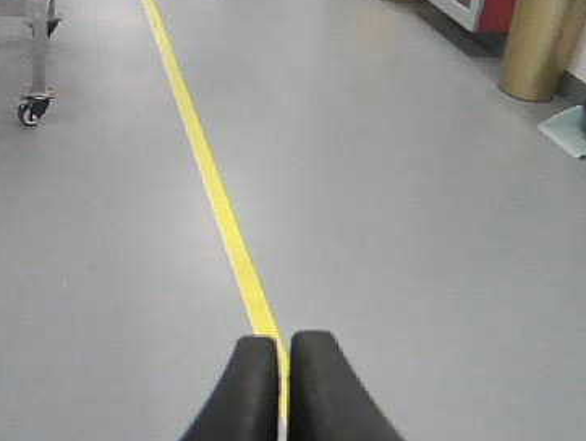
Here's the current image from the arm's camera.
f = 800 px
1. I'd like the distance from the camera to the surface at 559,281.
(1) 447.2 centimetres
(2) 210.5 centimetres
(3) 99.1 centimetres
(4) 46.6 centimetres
2
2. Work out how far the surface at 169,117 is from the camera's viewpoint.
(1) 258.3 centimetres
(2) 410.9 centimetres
1
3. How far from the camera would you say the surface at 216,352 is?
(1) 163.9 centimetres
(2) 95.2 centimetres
1
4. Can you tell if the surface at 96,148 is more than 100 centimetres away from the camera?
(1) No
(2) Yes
2
